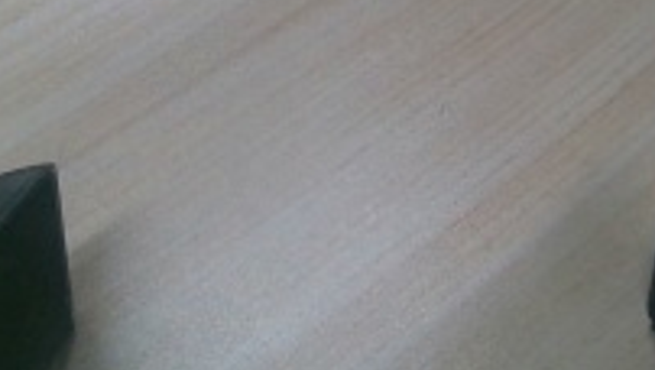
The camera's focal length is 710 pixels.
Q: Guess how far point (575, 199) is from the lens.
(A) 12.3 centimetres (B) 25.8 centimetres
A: (A)
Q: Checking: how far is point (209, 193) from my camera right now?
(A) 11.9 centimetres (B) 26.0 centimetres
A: (A)
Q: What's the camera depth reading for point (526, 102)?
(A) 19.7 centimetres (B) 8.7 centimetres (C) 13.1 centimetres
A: (C)
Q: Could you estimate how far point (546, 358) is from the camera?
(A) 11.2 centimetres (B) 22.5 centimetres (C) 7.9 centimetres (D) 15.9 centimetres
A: (A)
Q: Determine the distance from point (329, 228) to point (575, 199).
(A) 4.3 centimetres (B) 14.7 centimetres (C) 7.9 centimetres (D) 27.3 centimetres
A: (A)
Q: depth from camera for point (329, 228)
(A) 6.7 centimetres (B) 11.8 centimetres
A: (B)
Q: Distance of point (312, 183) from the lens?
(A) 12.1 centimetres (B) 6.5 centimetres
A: (A)
